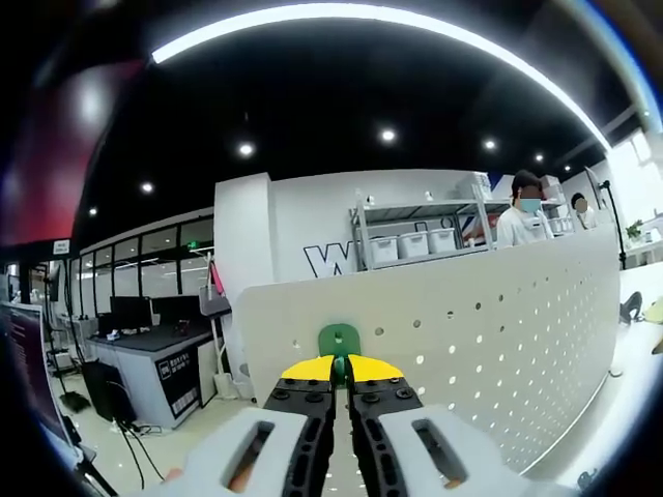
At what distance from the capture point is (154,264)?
285.9 cm

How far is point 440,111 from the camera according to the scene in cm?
216.3

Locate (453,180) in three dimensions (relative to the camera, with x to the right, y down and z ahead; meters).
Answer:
(1.797, -1.128, 2.920)

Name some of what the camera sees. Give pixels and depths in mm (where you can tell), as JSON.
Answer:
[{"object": "green hook assembly", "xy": [339, 339], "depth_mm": 124}, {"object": "white perforated mounting plate", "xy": [498, 330], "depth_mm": 130}, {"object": "plate stand shelving", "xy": [414, 233]}]

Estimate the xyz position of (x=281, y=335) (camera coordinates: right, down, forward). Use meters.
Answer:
(-0.035, 0.051, 0.127)

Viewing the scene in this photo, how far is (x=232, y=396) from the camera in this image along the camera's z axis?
5.827 ft

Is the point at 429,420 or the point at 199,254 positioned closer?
the point at 429,420

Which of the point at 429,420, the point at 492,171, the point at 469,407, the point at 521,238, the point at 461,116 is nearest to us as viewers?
the point at 429,420

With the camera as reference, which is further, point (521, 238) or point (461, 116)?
point (461, 116)

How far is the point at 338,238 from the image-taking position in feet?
8.691

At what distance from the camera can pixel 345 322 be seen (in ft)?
0.424

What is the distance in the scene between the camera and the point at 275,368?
0.124m

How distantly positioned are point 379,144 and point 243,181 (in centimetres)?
189.1

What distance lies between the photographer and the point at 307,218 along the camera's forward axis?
268.1cm

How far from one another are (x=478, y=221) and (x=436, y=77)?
6.555 ft

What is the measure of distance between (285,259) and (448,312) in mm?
2534

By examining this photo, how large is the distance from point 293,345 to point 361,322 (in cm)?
4.4

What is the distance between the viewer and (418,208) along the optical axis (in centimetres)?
229.8
